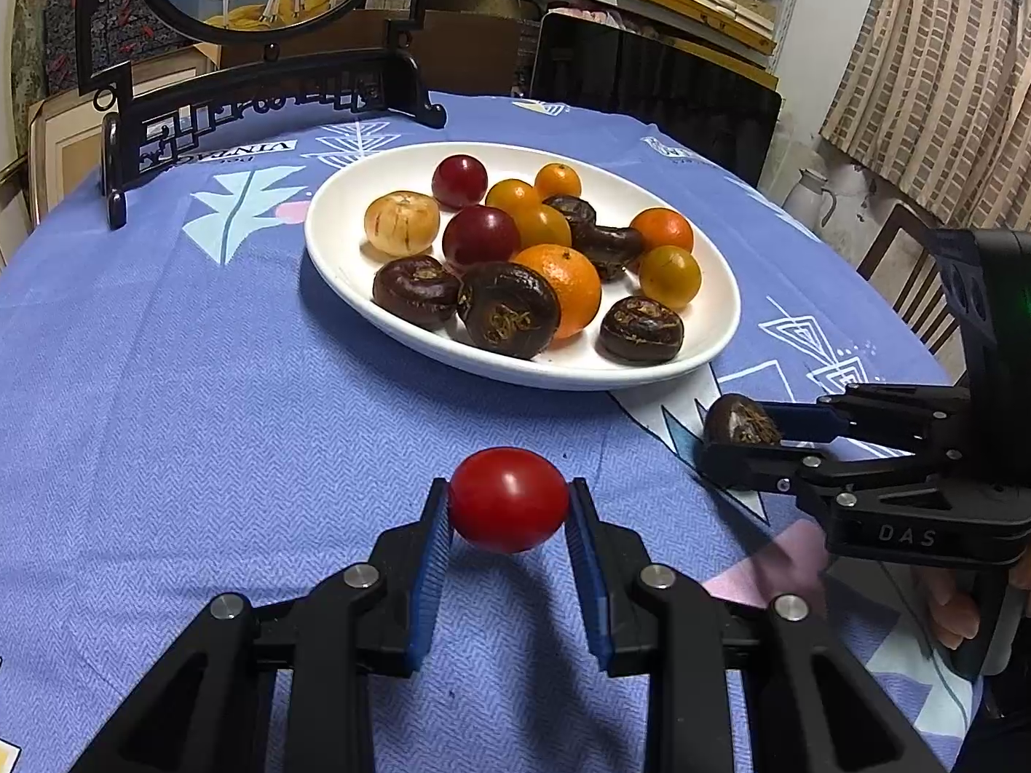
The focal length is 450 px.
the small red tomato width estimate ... 3.0cm.
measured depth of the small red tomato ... 10.5cm.
